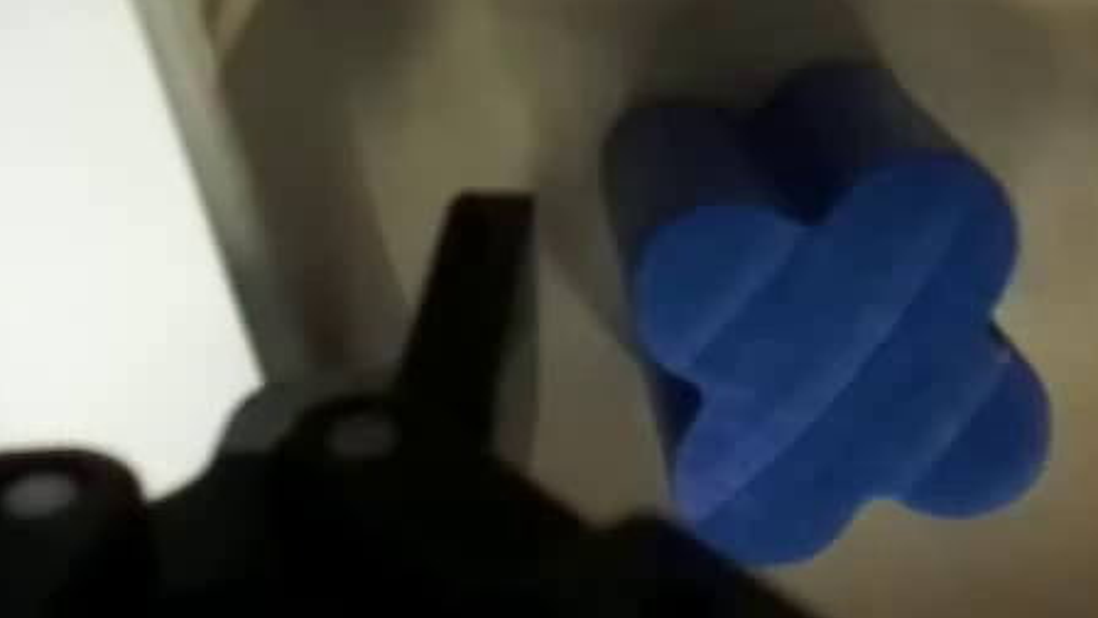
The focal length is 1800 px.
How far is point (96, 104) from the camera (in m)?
0.191
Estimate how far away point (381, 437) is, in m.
0.115
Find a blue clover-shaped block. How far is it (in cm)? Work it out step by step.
Position in the image: (814, 224)
Endpoints: (638, 351), (1013, 266)
Apparent size = √((1013 − 638)² + (351 − 266)²) = 385 px
Physical size ≈ 3.5 cm
Distance from the camera = focal length × physical size / apparent size = 1800 × 3.5 / 385 = 16.4 cm
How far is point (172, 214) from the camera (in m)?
0.195
